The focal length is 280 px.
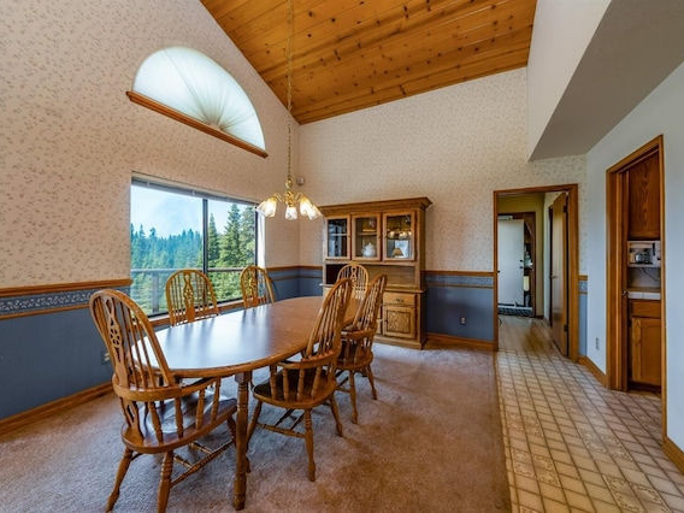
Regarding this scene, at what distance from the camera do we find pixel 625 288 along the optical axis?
238 centimetres

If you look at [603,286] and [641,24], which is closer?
[641,24]

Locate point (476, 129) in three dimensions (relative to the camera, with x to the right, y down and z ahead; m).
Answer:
(1.69, -1.60, 3.49)

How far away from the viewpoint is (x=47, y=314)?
6.73ft

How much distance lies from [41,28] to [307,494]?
350 centimetres

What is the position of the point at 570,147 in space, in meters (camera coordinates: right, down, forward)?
(2.33, -1.11, 2.84)

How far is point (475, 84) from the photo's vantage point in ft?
11.4

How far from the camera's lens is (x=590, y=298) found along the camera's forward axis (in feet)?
9.26

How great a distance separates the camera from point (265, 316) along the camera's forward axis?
6.97 ft

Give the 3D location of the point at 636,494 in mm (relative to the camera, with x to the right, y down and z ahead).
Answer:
(1472, 1191, 1385)

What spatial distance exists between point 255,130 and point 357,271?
97.8 inches

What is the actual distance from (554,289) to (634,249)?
140 cm

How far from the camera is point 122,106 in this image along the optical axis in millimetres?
2433

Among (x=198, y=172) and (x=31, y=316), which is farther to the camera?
(x=198, y=172)

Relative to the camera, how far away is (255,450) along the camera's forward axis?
1.67 m

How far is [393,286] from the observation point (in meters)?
3.64

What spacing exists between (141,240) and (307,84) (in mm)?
2928

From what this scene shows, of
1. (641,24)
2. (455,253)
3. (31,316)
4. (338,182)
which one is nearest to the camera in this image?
(641,24)

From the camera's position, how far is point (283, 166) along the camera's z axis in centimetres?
439

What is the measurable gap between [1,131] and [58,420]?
202 cm

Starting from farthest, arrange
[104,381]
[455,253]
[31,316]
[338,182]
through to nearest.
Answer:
[338,182]
[455,253]
[104,381]
[31,316]

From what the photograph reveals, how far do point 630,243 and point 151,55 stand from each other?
4765 millimetres

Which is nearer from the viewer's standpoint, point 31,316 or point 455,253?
point 31,316
